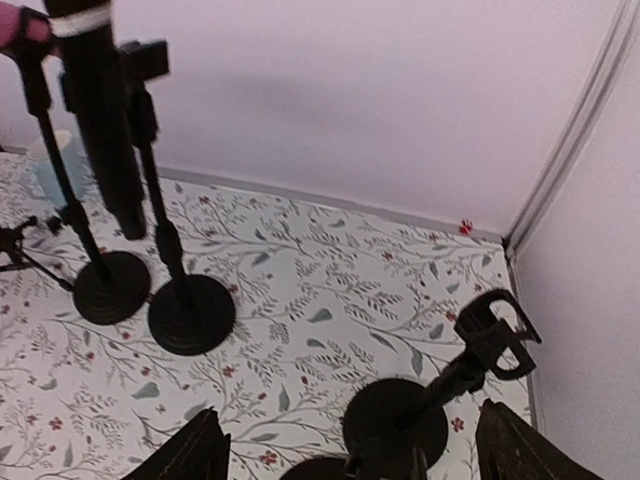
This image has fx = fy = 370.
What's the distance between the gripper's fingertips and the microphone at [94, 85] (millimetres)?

209 millimeters.

